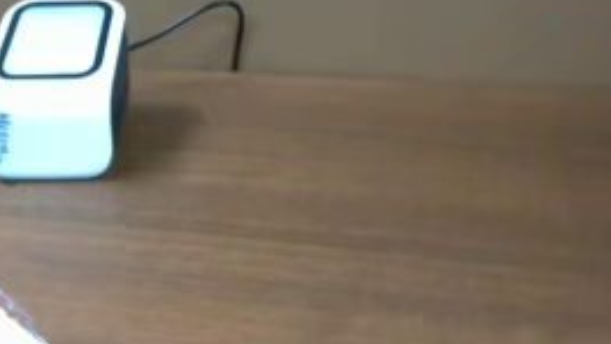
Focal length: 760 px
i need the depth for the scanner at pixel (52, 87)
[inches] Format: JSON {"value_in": 18.5}
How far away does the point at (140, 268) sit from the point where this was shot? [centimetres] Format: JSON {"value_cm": 41.3}
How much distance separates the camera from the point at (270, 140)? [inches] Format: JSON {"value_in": 21.2}
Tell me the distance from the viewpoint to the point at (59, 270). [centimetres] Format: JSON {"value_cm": 41.0}
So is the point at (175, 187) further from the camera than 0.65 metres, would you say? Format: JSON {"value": false}
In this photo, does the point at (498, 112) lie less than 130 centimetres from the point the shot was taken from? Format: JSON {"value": true}
